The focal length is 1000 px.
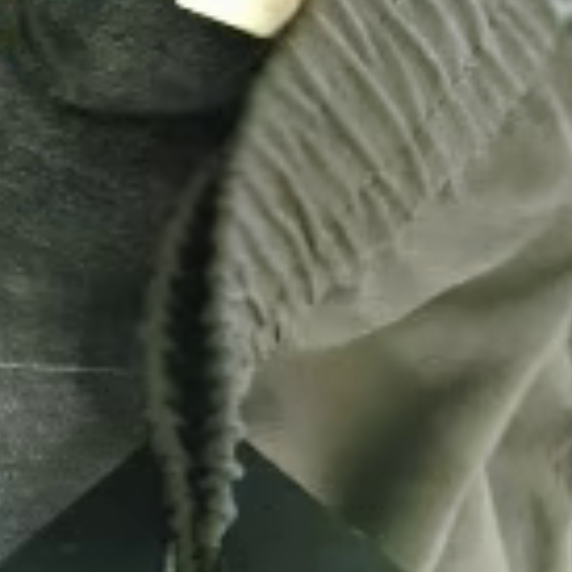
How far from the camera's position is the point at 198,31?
0.196 metres

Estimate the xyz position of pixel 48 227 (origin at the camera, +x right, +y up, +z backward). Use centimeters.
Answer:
(-4.6, 1.1, -19.0)

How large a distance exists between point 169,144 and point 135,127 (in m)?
0.010

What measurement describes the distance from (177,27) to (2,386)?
7.7cm

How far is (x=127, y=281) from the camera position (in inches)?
8.27

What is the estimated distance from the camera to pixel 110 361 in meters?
0.212

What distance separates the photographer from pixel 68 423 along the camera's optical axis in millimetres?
202

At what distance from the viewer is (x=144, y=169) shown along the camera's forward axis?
0.663 feet

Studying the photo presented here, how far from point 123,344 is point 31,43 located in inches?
2.76

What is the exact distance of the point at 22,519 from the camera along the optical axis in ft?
0.637

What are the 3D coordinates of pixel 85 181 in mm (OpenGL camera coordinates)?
(-39, 20, -192)

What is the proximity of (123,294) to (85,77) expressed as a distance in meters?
0.049

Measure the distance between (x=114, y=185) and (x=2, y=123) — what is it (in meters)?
0.031

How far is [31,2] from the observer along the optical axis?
16.7cm

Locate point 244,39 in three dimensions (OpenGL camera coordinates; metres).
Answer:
(-0.009, 0.050, -0.205)

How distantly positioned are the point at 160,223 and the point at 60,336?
0.107ft

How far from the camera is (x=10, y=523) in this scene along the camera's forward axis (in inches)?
7.53

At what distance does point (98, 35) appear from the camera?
180 mm
